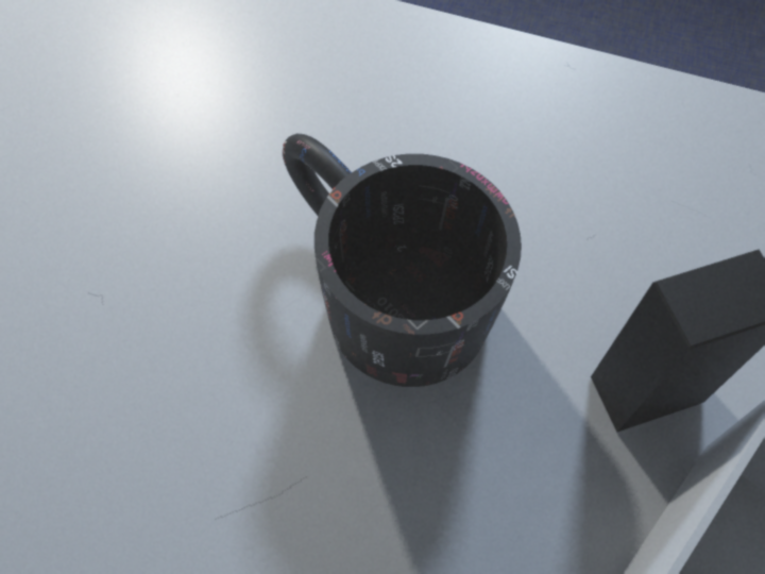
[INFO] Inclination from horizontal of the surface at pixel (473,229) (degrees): 87
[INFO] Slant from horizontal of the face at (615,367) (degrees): 90
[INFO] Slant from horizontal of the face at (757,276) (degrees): 0
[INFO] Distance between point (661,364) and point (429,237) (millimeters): 113
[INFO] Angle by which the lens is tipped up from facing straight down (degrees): 27
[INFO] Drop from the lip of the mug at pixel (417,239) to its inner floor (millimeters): 54
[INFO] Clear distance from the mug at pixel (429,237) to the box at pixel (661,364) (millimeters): 40
